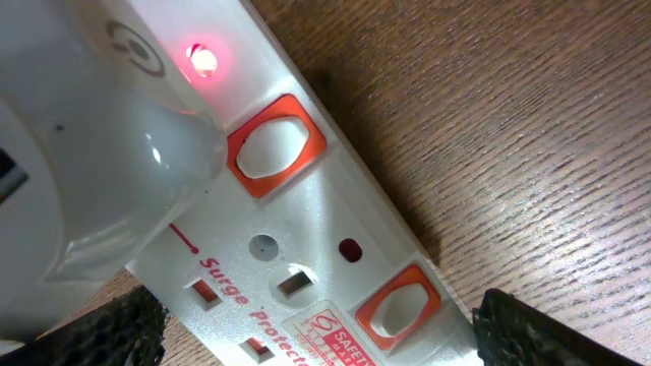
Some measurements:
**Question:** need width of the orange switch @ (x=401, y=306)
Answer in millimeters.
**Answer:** 22 millimeters

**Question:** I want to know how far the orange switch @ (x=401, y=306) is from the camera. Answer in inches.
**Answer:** 3.4 inches

